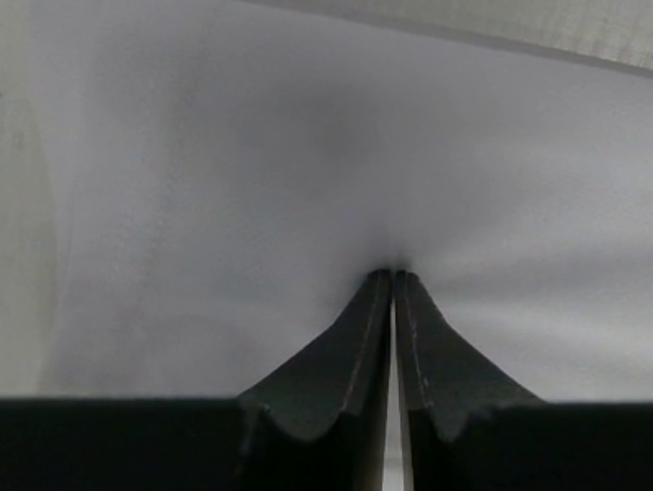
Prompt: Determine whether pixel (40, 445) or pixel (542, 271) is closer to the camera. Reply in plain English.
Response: Pixel (40, 445) is closer.

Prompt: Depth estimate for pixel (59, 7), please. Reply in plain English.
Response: Around 13.8cm.

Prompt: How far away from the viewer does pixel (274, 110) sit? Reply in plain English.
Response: About 13.8cm.

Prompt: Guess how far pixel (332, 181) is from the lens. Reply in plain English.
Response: That's 14.3cm.

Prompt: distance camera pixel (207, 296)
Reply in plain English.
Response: Estimated at 16.0cm.

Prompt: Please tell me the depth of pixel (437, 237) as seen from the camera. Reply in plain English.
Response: Its depth is about 14.5cm.

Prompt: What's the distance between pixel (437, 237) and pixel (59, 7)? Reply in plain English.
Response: Around 9.4cm.

